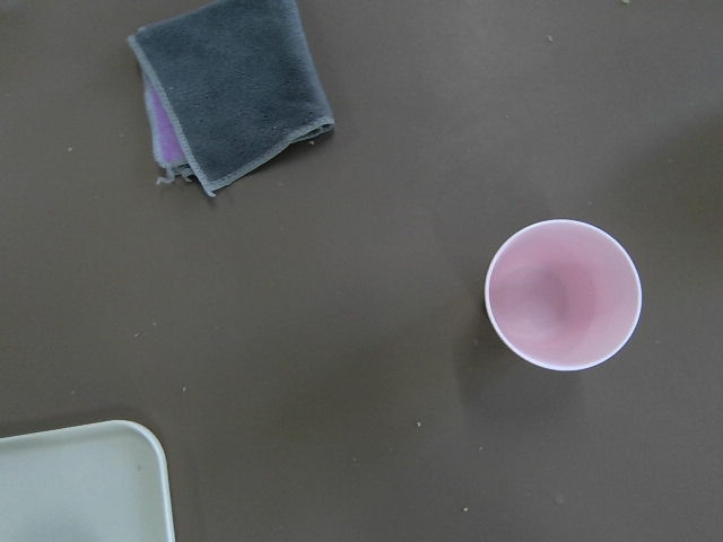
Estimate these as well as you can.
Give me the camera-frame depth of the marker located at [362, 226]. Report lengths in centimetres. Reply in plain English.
There isn't a marker in this view.
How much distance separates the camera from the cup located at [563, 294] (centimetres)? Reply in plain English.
34.2cm from the camera.
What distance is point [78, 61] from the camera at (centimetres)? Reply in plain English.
Somewhere near 40.2cm.
